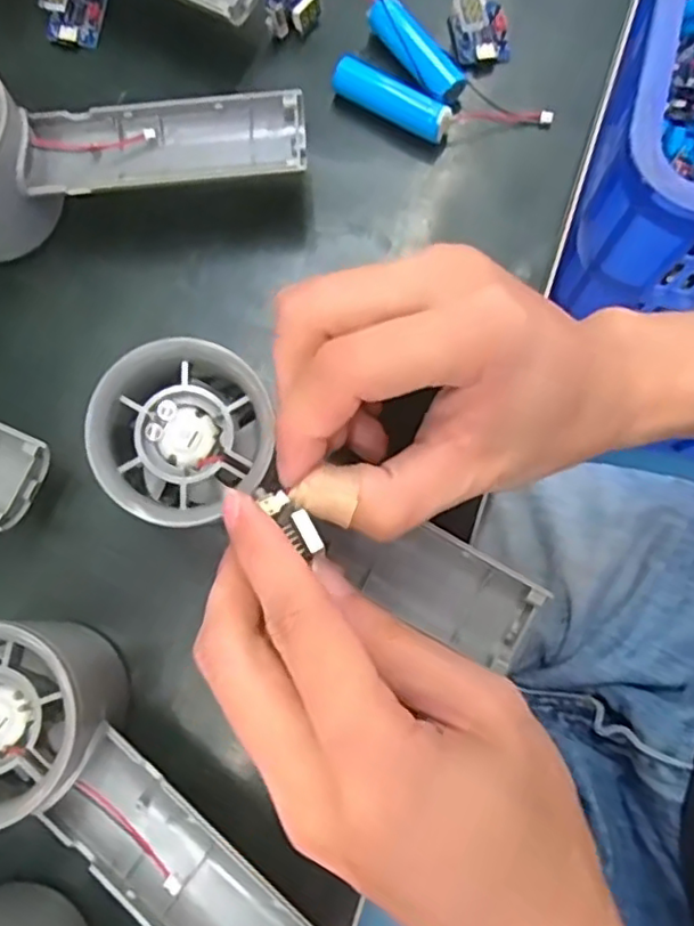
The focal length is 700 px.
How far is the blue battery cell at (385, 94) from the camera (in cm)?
29.0
